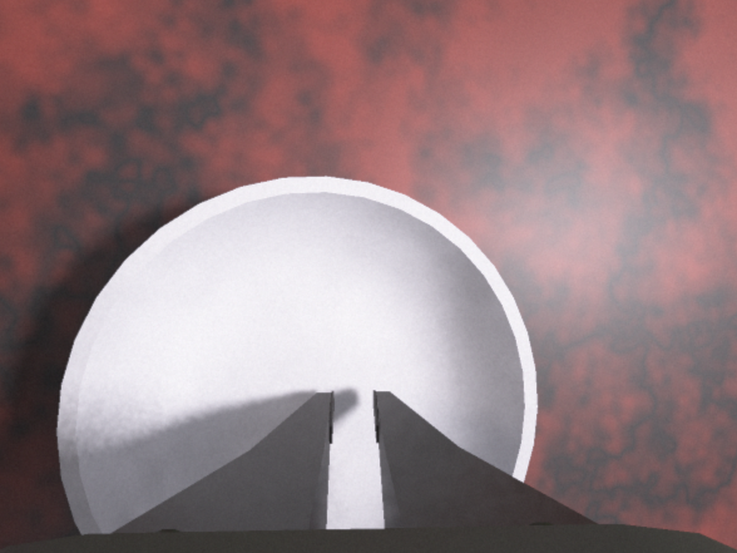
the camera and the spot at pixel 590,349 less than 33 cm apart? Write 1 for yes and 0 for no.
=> 1
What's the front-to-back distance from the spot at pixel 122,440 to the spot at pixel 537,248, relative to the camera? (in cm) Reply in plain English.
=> The depth of the spot at pixel 537,248 exceeds that of the spot at pixel 122,440 by 3.7 cm.
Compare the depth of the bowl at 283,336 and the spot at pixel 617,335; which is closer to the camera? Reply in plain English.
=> When the bowl at 283,336 and the spot at pixel 617,335 are compared by distance to the camera, the closer is the bowl at 283,336.
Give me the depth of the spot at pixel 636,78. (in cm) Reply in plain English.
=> In camera coordinates, the spot at pixel 636,78 has a depth of 14.2 cm.
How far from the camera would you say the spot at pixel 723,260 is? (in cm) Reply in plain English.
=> From the viewpoint of this photo, the spot at pixel 723,260 is 15.1 cm away.
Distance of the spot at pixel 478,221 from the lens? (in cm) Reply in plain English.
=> The z-distance from the camera to the spot at pixel 478,221 is 13.2 cm.
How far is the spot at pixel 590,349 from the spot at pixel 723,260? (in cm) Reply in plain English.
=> The Euclidean distance from the spot at pixel 590,349 to the spot at pixel 723,260 measures 5.0 cm.
